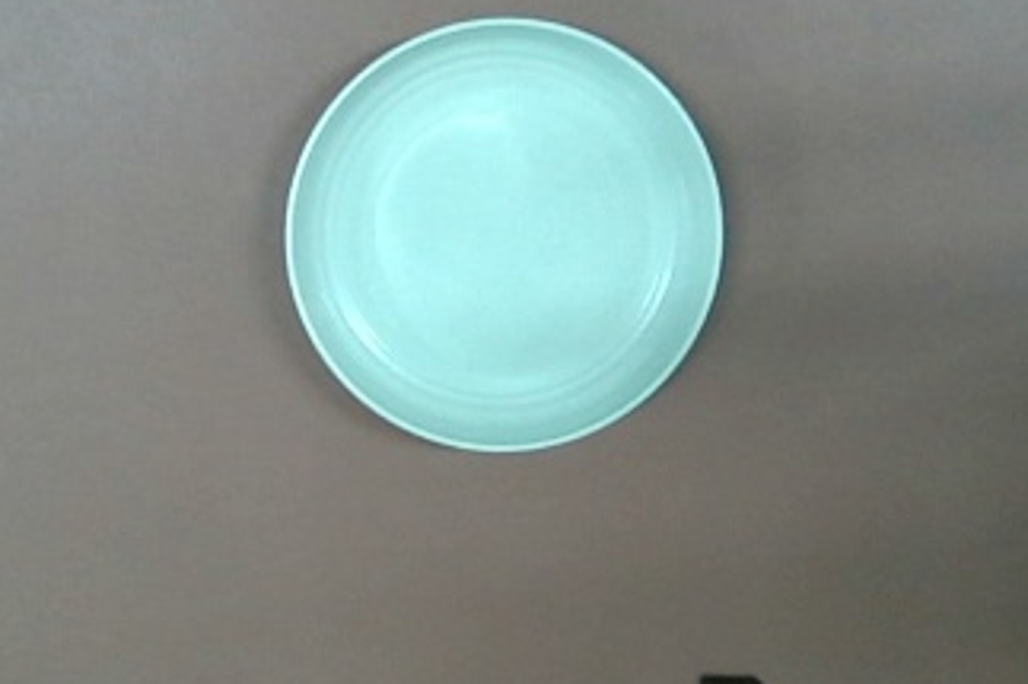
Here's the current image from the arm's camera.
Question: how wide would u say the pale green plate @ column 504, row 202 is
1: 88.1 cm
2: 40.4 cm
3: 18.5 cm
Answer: 3: 18.5 cm

